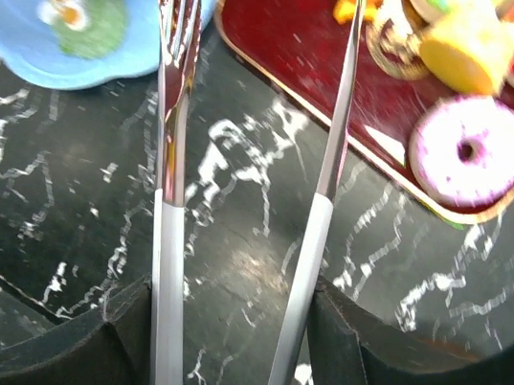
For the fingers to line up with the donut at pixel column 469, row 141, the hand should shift 6 in to the right.
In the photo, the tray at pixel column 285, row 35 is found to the right of the gripper.
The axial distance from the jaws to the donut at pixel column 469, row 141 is 5 in.
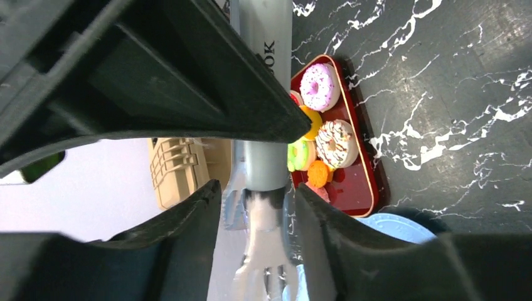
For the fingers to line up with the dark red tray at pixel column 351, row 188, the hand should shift 5 in to the right.
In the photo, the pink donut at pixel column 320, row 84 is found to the right of the gripper.
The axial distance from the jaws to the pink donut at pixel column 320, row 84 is 9 in.
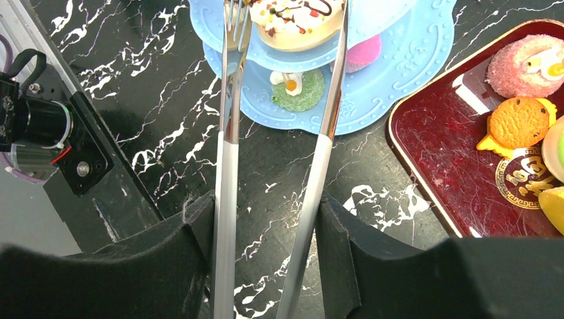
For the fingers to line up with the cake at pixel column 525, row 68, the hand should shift 8 in to the right.
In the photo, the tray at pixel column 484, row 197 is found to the right of the gripper.
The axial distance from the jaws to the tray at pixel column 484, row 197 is 2 in.
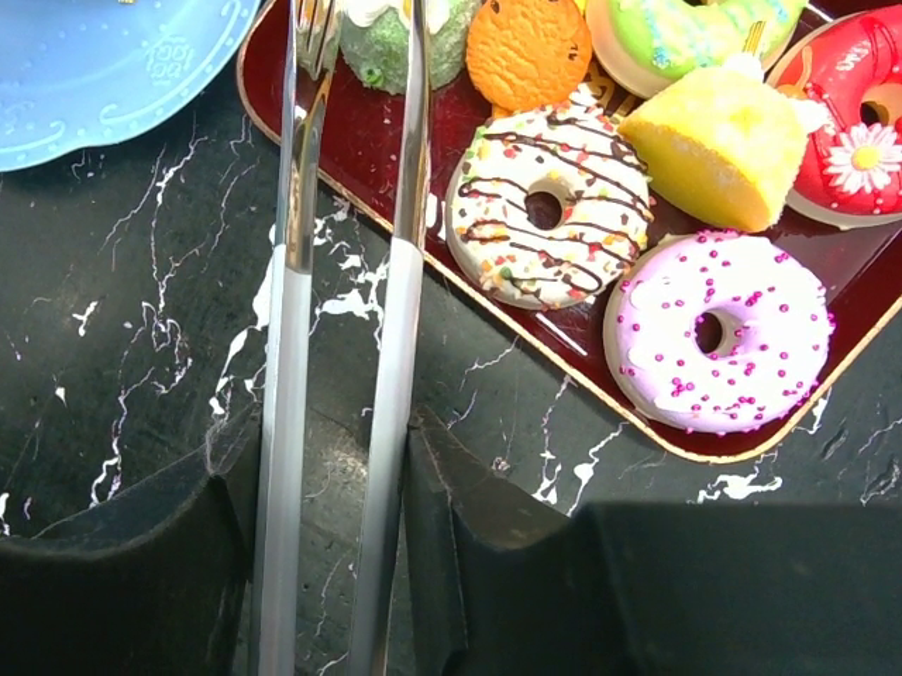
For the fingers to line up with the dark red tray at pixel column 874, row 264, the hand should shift 7 in to the right.
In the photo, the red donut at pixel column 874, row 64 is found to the right of the gripper.
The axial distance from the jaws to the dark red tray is 3 in.
